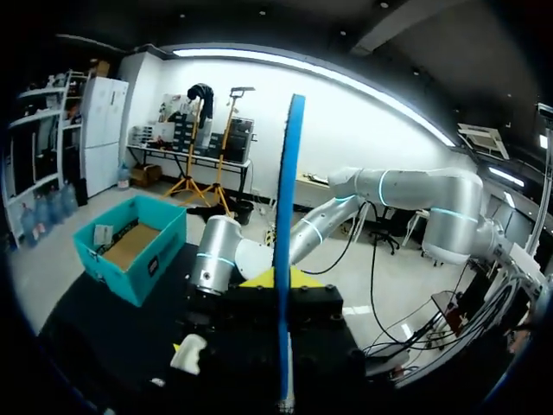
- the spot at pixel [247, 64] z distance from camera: 2.50 metres
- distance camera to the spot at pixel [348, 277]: 1.96 metres
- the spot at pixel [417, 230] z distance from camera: 3.47 metres
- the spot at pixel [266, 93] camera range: 2.68 metres
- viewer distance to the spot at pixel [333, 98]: 2.70 metres
